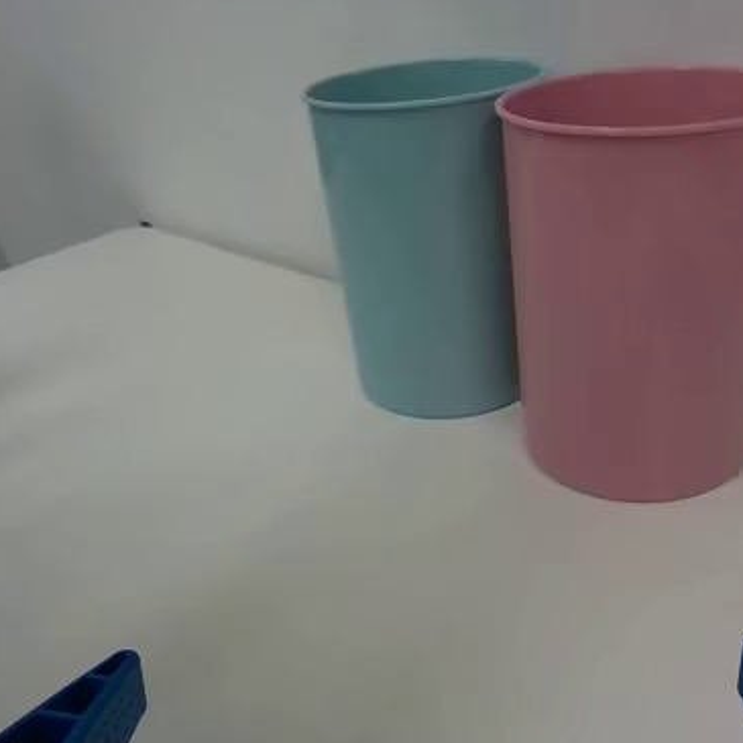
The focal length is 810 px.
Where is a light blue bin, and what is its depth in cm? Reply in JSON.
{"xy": [418, 241], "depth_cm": 51.3}
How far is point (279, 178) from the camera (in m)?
0.820
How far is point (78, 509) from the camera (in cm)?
53.4
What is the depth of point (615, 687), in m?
0.376
